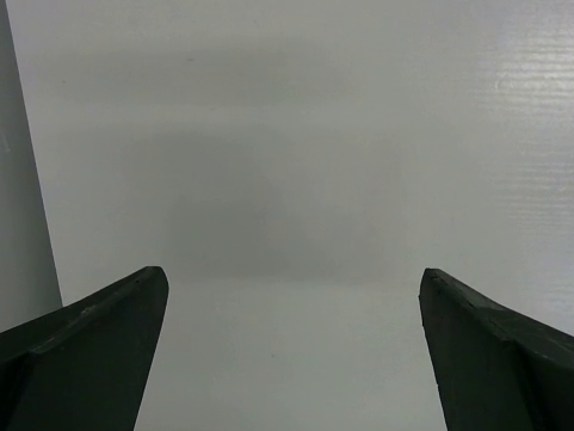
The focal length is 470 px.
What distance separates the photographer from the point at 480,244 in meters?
0.27

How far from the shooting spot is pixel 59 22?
1.016 feet

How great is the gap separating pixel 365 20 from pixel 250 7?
68 millimetres

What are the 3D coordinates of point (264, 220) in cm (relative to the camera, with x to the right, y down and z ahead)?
(-1.5, 0.3, 30.7)

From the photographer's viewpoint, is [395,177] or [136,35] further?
[136,35]

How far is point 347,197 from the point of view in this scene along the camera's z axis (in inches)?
11.32

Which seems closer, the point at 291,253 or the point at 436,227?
the point at 436,227

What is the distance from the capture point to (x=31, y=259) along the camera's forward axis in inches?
17.04

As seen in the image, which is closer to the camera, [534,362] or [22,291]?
[534,362]

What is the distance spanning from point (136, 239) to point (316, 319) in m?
0.14

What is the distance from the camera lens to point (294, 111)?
28.3cm

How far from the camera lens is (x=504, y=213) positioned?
0.26 meters

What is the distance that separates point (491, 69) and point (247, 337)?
23.3cm

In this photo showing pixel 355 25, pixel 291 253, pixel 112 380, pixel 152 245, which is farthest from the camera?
pixel 152 245

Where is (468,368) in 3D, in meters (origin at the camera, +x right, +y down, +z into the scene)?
(0.041, 0.035, 0.103)

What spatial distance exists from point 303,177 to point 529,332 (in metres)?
0.21

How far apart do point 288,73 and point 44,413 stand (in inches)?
9.11

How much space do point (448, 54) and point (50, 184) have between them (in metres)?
0.28

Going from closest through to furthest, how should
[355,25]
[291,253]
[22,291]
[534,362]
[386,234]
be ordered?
[534,362]
[355,25]
[386,234]
[291,253]
[22,291]

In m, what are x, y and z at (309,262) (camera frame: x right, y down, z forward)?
(0.015, 0.031, 0.306)

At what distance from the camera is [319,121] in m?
0.28

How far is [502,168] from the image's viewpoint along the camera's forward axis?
0.26 metres

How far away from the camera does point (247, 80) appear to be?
0.29 m
